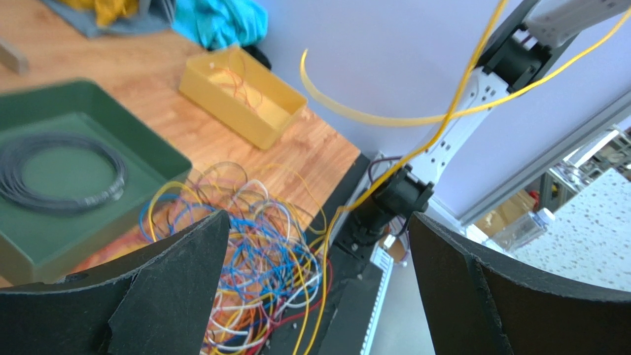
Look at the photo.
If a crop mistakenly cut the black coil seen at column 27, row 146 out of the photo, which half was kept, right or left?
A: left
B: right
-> B: right
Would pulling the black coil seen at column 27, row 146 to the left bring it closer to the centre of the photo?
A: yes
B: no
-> B: no
